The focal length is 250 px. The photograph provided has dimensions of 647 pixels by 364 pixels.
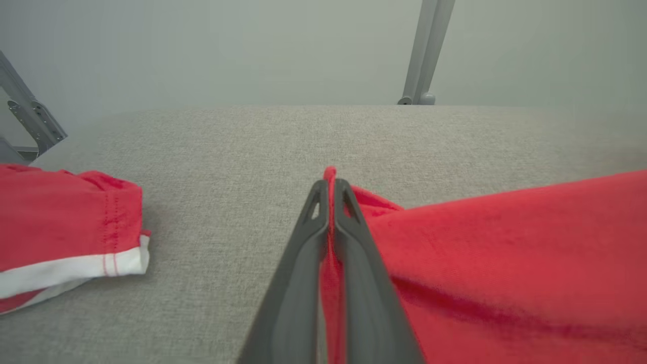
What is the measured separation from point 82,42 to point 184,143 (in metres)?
0.460

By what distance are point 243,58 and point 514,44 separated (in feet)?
1.985

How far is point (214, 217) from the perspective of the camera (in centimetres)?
17.1

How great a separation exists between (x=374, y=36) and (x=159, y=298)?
55.7cm

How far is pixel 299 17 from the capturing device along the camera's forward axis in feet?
1.565

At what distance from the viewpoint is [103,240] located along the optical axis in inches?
5.06

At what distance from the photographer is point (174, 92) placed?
547 mm

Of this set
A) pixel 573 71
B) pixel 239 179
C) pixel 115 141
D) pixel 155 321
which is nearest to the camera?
pixel 155 321

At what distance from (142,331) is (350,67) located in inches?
21.98

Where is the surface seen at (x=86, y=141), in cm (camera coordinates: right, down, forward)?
(-24.3, -3.5, 24.5)

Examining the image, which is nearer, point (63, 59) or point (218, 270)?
point (218, 270)

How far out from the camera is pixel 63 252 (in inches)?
4.76

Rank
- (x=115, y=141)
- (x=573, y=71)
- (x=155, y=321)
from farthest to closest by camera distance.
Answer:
(x=573, y=71), (x=115, y=141), (x=155, y=321)

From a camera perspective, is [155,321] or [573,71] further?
[573,71]

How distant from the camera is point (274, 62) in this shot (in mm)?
531

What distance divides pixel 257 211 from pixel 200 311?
0.068 meters

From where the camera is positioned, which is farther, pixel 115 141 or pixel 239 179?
pixel 115 141

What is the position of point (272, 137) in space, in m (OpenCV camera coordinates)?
(-0.048, -0.036, 0.242)

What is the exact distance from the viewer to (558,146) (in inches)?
9.07

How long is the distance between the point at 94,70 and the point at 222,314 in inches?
24.82

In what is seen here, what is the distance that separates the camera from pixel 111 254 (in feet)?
0.415

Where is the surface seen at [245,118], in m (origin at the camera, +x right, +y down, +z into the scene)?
(-0.084, -0.062, 0.270)

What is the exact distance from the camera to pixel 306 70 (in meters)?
0.548
